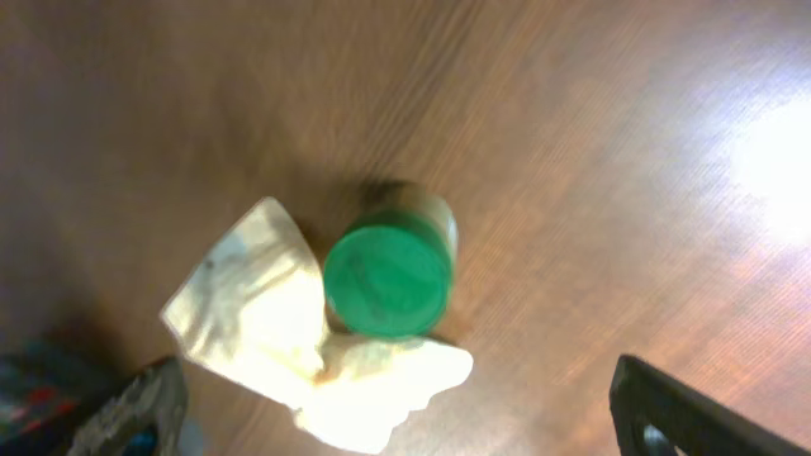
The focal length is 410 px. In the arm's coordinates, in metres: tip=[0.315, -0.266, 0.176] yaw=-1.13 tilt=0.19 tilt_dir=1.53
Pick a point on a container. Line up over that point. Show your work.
Container: pixel (389, 264)
Spot straight below the gripper: (450, 184)
Error right in the picture: about -0.024 m
Error up in the picture: about -0.022 m
Picture right, in the arm's axes = (cos(yaw), sin(yaw)) = (cos(-1.13), sin(-1.13)) = (0.427, -0.904)
Picture up, in the arm's axes = (-sin(yaw), cos(yaw)) = (0.904, 0.427)
Move = error right * picture right + error up * picture up = -0.024 * (0.427, -0.904) + (-0.022) * (0.904, 0.427) = (-0.030, 0.012) m
New position = tip + move = (0.315, -0.266) + (-0.030, 0.012) = (0.285, -0.254) m
Length of the move = sqrt((-0.030)^2 + 0.012^2) = 0.032 m
Lined up to begin with (within 0.02 m)? 0.032 >= 0.02, so no
